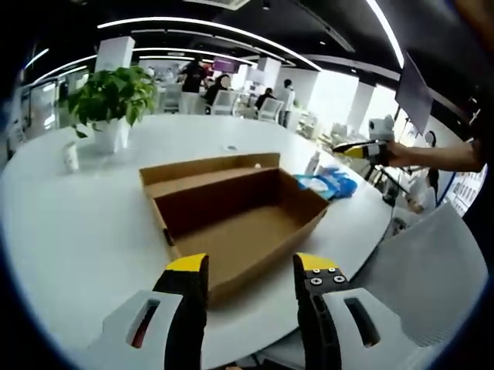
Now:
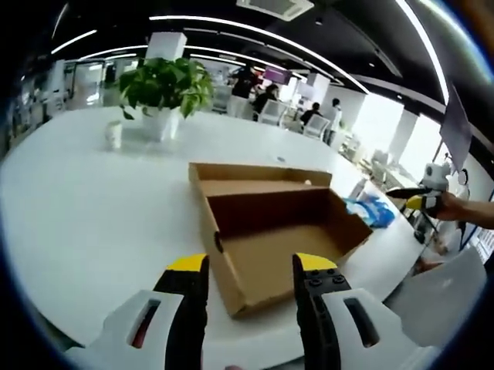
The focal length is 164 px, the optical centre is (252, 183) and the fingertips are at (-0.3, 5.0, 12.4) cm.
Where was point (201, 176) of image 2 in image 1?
[148, 180]
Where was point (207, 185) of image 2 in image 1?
[154, 188]
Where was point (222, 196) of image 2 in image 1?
[168, 195]
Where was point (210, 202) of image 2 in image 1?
[157, 203]
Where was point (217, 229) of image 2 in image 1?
[165, 226]
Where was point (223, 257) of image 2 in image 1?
[172, 250]
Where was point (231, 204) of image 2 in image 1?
[179, 201]
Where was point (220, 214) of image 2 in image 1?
[168, 213]
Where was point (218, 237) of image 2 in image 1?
[167, 234]
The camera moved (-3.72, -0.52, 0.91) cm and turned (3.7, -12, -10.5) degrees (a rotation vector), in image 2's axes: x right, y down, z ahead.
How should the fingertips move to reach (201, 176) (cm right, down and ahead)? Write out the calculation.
Same point in image 1: (148, 180)
Lens distortion: too large to triangulate
Depth ~ 35.9 cm
Right of the camera ~ -11.5 cm
Down from the camera ~ -1.8 cm
From the fingertips = (right, down, depth) - fingertips = (-11.5, -1.8, 35.9) - (-0.3, 5.0, 12.4) = (-11.2, -6.8, 23.5) cm
If I closed now, would that point be between the fingertips? no
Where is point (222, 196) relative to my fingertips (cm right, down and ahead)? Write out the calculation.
Same point in image 1: (168, 195)
Lens distortion: too large to triangulate
Depth ~ 24.1 cm
Right of the camera = (x - centre x) * depth / focal length = (222 - 252) * 24.1 / 164 = -4.4 cm
Down from the camera = (y - centre y) * depth / focal length = (196 - 183) * 24.1 / 164 = 1.9 cm
From the fingertips = (right, down, depth) - fingertips = (-4.4, 1.9, 24.1) - (-0.3, 5.0, 12.4) = (-4.1, -3.1, 11.7) cm
If I closed now, would that point be between the fingertips? no
